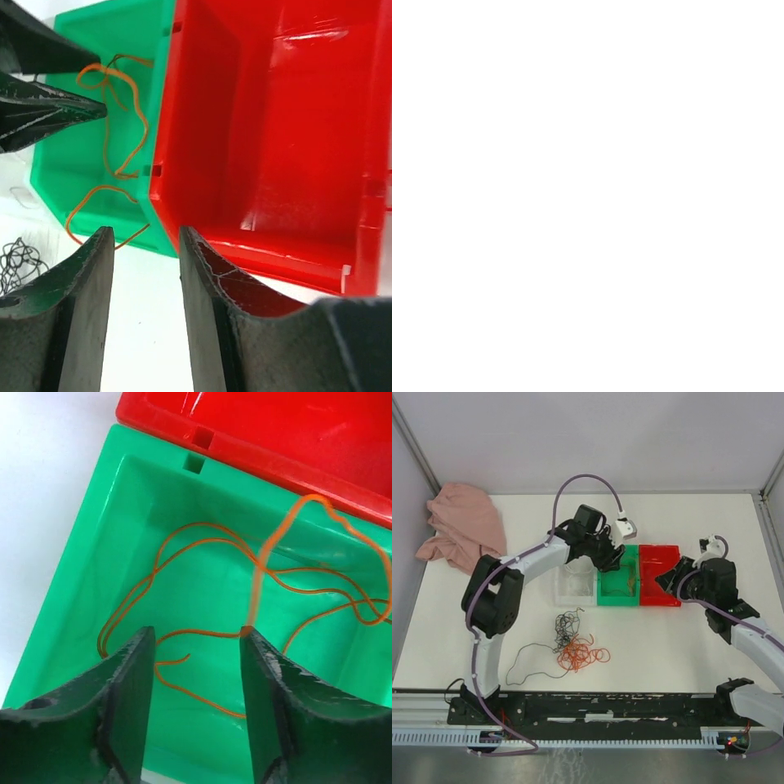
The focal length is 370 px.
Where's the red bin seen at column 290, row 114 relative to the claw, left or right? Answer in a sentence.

The side of the gripper that the red bin seen at column 290, row 114 is on is the right.

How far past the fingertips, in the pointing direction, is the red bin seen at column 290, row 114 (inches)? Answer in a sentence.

Depth-wise, along the approach, the red bin seen at column 290, row 114 lies in front of the fingers by 4.7 in.

